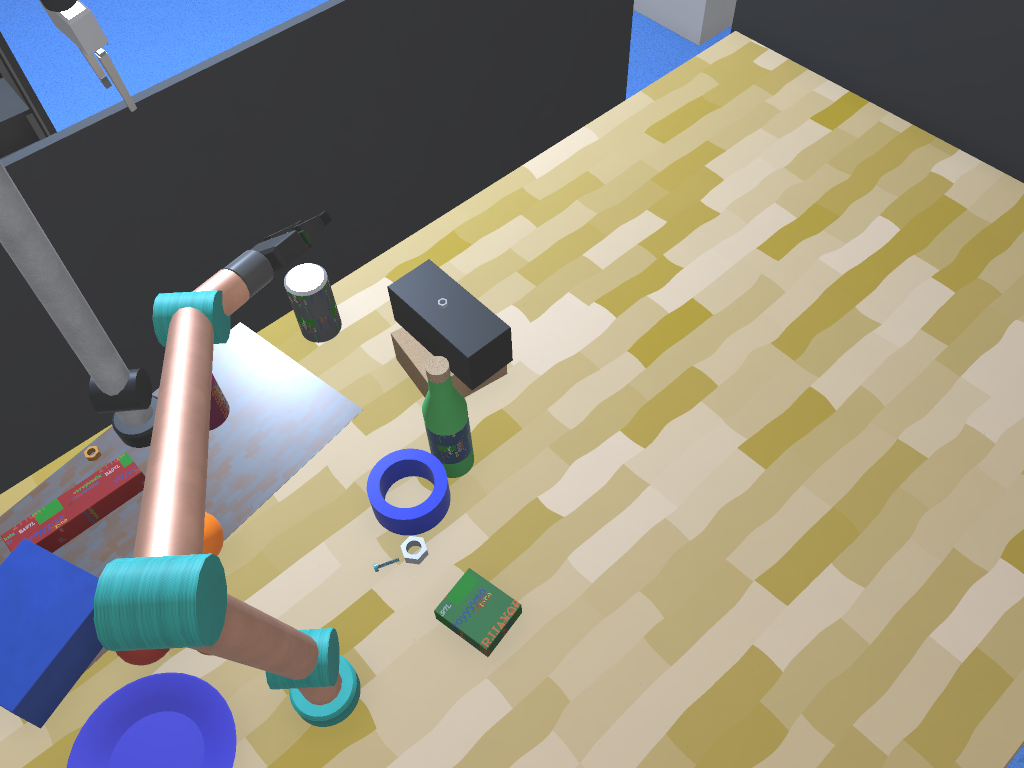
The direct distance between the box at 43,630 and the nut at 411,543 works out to 0.46 m.
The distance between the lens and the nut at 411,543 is 1.19 m.
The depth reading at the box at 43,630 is 1.07 m.
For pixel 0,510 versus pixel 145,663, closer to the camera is pixel 145,663.
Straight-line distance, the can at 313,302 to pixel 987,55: 1.20 m.
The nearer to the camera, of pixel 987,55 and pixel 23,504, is pixel 23,504.
